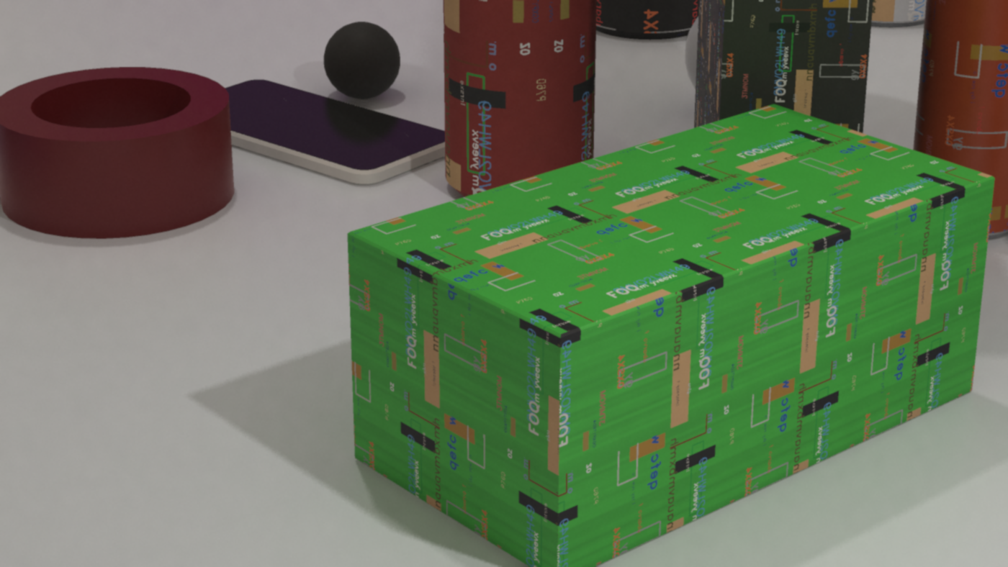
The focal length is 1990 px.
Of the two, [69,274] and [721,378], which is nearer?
[721,378]

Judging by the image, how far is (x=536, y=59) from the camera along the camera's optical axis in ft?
3.03

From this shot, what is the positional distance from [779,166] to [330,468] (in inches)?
8.02

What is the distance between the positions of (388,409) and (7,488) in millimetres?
140

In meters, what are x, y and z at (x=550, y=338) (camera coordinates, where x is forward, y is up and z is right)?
(0.620, -0.017, 0.014)

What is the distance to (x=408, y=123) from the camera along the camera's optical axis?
1.05m

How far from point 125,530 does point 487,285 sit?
0.506ft

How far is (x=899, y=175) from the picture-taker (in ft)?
2.44

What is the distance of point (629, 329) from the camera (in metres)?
0.64

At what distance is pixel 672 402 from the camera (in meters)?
0.66

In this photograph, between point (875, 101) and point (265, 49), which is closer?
point (875, 101)

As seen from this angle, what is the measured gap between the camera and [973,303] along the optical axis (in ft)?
2.50

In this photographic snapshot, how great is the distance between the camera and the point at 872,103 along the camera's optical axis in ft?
3.63

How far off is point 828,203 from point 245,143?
405 millimetres

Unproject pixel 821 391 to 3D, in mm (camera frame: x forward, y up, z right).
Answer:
(715, -39, 114)

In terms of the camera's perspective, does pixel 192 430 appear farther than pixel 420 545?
Yes

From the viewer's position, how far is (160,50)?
119.8 centimetres
